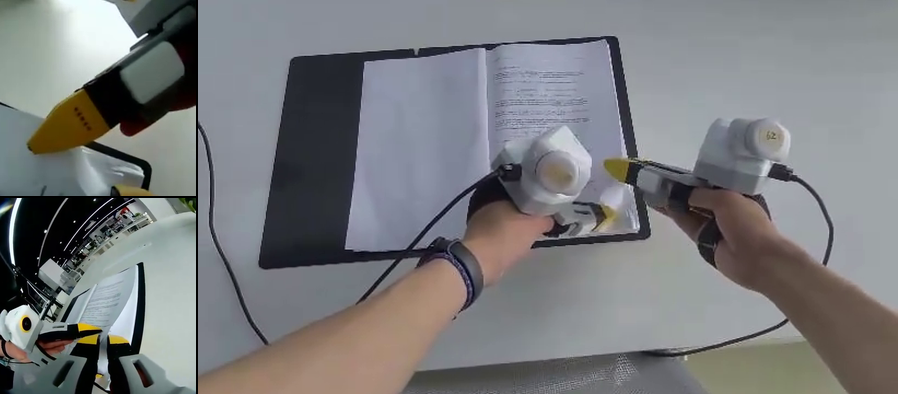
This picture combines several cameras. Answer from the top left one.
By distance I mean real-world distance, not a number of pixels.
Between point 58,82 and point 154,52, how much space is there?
15.4cm

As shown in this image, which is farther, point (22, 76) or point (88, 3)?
point (88, 3)

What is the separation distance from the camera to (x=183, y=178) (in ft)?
0.51

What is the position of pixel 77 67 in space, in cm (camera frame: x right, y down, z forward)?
(-2.8, -4.2, 25.5)

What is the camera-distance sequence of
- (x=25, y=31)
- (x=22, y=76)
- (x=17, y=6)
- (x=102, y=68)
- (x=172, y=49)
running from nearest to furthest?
(x=172, y=49), (x=22, y=76), (x=102, y=68), (x=25, y=31), (x=17, y=6)

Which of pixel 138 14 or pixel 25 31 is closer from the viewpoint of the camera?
pixel 138 14

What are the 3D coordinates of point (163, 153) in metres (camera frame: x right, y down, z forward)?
(0.069, 0.053, 0.175)

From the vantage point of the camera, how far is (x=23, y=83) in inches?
8.19

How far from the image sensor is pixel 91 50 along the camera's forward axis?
0.995 ft

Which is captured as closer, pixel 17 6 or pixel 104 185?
pixel 104 185

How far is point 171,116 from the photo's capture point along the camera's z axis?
0.722ft

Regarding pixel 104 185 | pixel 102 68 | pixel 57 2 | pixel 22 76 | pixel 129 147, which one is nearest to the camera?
pixel 104 185

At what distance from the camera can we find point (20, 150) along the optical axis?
0.13 m

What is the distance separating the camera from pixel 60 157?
0.440ft

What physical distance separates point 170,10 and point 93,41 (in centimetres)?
22.8

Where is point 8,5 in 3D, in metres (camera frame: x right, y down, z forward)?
(-0.254, -0.287, 0.467)

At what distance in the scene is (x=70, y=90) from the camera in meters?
0.21

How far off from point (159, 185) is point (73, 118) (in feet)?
0.35

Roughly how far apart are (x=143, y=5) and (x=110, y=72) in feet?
0.24

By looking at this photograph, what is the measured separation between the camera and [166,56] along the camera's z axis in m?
0.09

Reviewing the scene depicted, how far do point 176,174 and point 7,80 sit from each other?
21.4 cm

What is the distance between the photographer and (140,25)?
148mm
